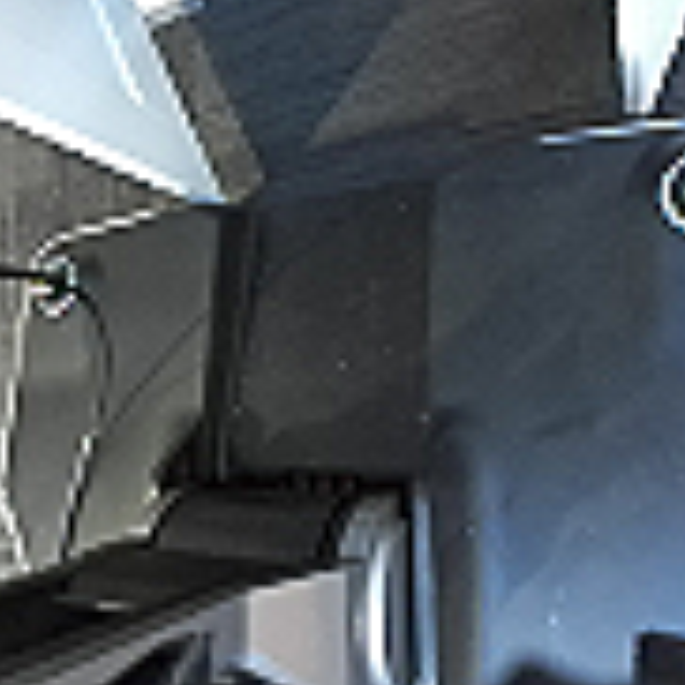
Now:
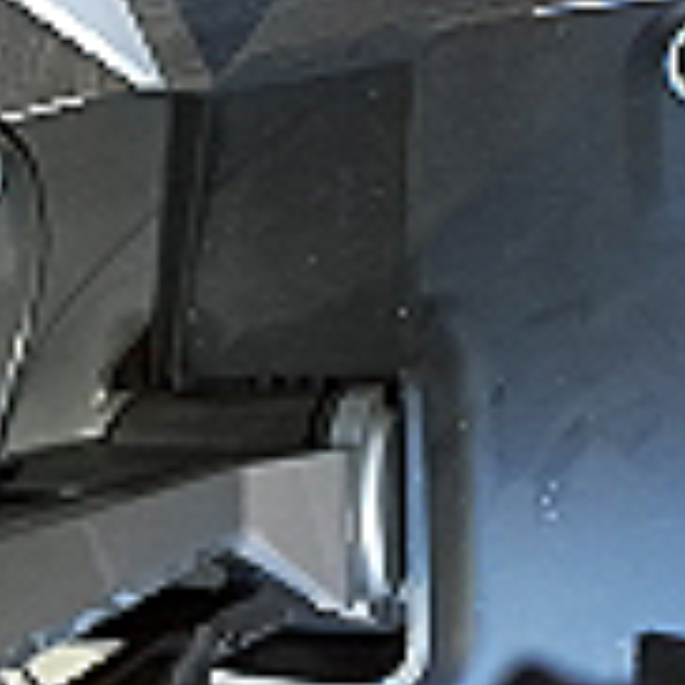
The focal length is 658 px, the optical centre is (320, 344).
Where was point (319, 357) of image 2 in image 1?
[350, 457]
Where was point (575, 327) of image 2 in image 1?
[578, 441]
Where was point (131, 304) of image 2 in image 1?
[184, 403]
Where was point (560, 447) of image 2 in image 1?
[563, 557]
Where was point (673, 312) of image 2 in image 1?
[670, 431]
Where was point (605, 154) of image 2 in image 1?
[606, 277]
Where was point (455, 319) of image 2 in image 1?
[465, 431]
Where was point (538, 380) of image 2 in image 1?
[542, 490]
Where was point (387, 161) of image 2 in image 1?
[411, 273]
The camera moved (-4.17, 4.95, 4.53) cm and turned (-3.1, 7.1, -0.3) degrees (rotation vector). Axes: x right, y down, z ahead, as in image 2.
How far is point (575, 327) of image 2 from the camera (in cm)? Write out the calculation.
In image 1: (578, 441)
Lens distortion: small
Without the rotation = (578, 441) rotated by (3.1, -7.1, 0.3) degrees = (486, 403)
Shift in x = 486 - 575 = -89 px
Pixels from centre = 486 - 320 = 166 px
Depth = (focal length * move right - pixels from centre * move ahead) / shift = (658 * (-4.17) - 166 * 4.53) / (-89) = (-2743.86 - 751.98) / (-89) = -3495.84 / (-89) = 39.3 cm
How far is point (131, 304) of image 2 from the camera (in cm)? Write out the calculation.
In image 1: (184, 403)
Lens distortion: small
Without the rotation = (184, 403) rotated by (3.1, -7.1, 0.3) degrees = (97, 368)
Shift in y = 368 - 304 = 64 px
Pixels from centre = 368 - 344 = 24 px
Depth = (focal length * move down - pixels from centre * move ahead) / shift = (658 * 4.95 - 24 * 4.53) / 64 = (3257.1 - 108.72) / 64 = 3148.38 / 64 = 49.2 cm
